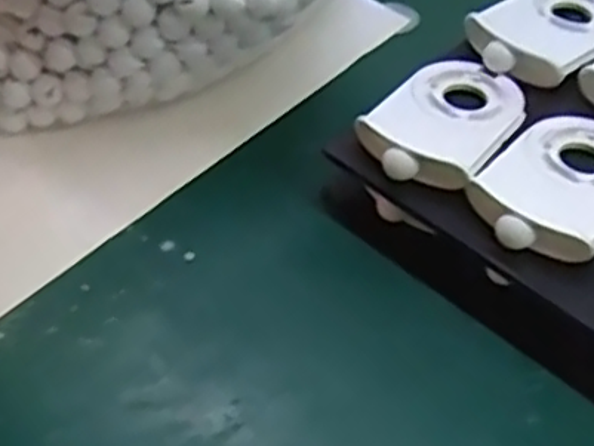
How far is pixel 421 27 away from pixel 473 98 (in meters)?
0.12

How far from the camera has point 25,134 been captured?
469 millimetres

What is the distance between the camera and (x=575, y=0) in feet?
1.57

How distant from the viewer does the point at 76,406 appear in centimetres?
35.9

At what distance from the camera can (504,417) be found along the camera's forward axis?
0.35 m

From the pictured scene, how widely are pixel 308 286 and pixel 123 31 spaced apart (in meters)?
0.16

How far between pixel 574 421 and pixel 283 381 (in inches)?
4.71

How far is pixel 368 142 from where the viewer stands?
0.40 metres

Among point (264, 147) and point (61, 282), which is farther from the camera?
point (264, 147)

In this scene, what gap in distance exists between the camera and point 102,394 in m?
0.36

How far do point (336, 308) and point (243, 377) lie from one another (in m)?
0.05

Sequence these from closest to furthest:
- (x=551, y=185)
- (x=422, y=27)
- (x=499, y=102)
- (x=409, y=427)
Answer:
(x=409, y=427) → (x=551, y=185) → (x=499, y=102) → (x=422, y=27)

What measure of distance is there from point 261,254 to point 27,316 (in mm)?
113

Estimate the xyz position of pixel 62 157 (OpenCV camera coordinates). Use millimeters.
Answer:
(-130, -36, 472)

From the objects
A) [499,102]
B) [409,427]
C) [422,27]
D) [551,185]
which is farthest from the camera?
[422,27]

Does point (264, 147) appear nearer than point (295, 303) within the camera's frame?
No

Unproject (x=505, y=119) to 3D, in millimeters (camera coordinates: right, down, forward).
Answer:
(98, -49, 414)

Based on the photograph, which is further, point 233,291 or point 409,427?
point 233,291

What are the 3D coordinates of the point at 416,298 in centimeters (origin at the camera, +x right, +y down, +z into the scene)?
(5.4, 3.4, 39.5)

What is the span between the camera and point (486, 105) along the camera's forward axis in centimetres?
42.2

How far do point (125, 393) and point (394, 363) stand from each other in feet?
0.38

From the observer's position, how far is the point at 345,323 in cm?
38.7

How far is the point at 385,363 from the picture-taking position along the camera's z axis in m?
0.37
